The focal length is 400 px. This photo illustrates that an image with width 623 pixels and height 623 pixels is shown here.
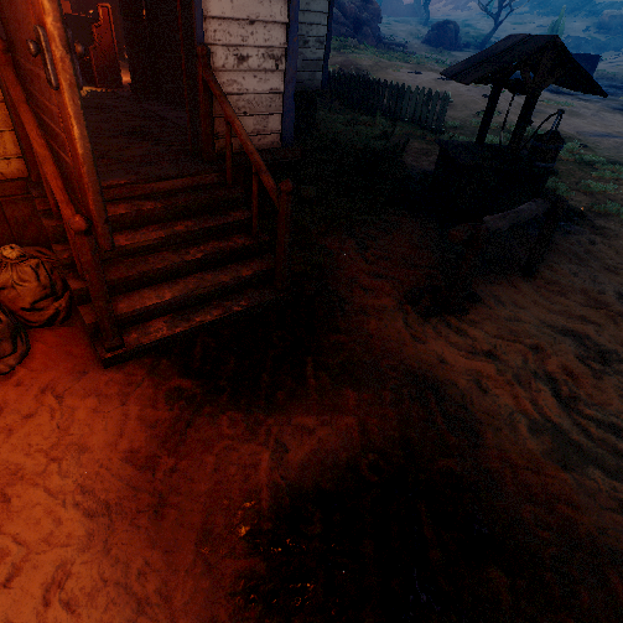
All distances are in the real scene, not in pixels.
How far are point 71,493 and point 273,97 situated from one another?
14.2ft

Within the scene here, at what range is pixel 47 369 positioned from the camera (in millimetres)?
2934

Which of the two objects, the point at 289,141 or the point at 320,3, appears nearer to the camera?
the point at 289,141

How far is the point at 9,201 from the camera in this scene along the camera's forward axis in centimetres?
353

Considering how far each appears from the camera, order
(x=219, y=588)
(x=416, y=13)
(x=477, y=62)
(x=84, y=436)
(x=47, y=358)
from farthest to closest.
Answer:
(x=416, y=13), (x=477, y=62), (x=47, y=358), (x=84, y=436), (x=219, y=588)

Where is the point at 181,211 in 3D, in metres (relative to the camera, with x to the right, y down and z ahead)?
(-1.27, -0.96, 3.79)

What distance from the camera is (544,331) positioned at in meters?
3.97

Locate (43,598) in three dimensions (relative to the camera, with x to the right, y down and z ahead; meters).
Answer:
(-1.27, 1.36, 1.78)

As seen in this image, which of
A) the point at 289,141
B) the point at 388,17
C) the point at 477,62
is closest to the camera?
the point at 289,141

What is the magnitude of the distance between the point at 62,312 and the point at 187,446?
69.2 inches

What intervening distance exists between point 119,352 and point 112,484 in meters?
1.06

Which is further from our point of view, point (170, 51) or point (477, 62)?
point (170, 51)

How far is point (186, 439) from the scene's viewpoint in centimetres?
257

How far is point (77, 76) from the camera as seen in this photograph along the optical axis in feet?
6.71

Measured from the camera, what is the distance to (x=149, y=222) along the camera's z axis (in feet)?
11.9

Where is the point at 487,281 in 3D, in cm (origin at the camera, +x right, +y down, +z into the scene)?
(201, -33, 468)

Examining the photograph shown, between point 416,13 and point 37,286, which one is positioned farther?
point 416,13

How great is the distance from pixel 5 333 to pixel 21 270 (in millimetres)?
524

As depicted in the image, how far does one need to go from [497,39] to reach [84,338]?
2467 inches

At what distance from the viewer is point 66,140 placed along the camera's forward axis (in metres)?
2.36

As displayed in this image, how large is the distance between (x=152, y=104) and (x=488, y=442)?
719 centimetres

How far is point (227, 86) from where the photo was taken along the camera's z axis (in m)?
4.17

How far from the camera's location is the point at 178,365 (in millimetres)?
3116
